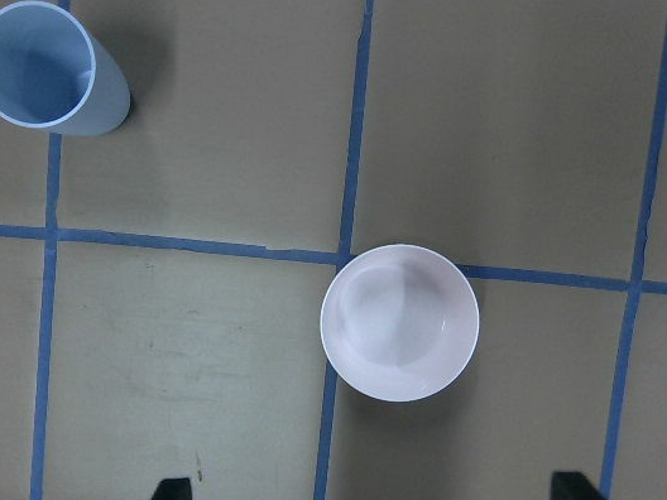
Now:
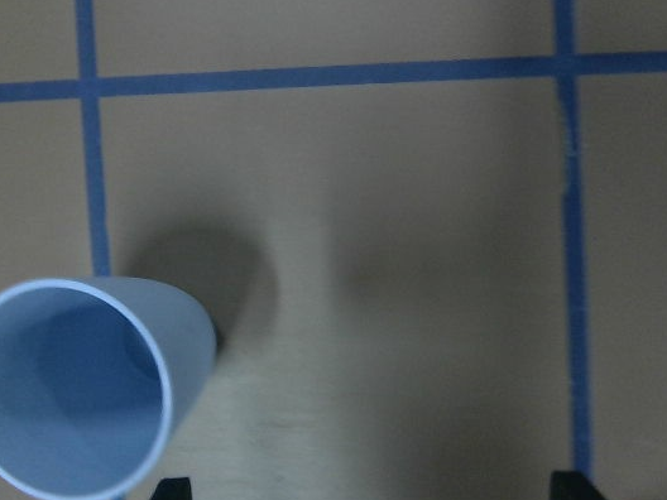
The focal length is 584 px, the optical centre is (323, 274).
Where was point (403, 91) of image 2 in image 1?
out of view
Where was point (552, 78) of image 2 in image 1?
out of view
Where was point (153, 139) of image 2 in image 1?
out of view
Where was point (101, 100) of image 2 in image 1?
out of view
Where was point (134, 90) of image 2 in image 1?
out of view
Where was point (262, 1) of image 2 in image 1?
out of view
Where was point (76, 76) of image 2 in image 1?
out of view
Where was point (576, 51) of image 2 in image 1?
out of view
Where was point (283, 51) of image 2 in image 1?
out of view
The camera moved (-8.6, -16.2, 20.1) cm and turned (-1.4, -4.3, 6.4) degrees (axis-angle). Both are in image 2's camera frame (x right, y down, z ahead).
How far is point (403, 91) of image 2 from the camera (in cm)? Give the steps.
Match in image 1: out of view, so can't triangulate
Depth ≈ 27.2 cm
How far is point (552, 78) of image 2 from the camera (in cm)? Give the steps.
Match in image 1: out of view, so can't triangulate
Depth ≈ 26.5 cm
